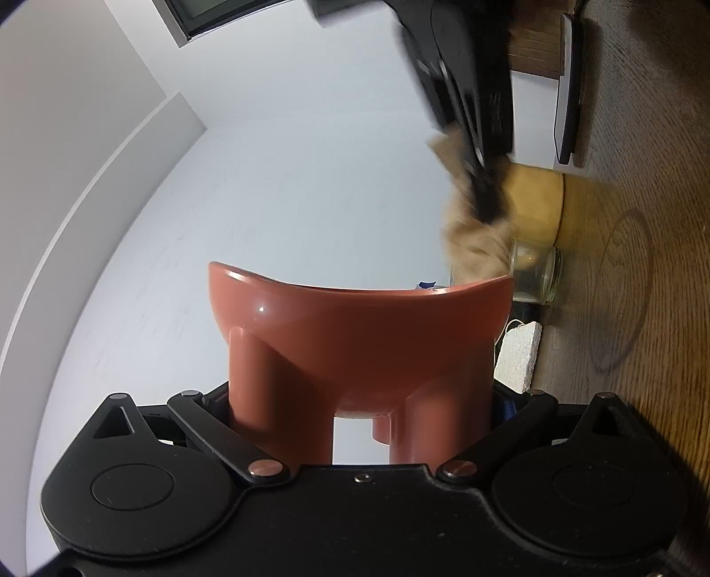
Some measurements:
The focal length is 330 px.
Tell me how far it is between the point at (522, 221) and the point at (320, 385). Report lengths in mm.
294
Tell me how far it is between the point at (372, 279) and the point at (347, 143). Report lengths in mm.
604
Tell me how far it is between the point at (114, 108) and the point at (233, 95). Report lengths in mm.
748
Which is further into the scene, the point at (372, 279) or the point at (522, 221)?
point at (372, 279)
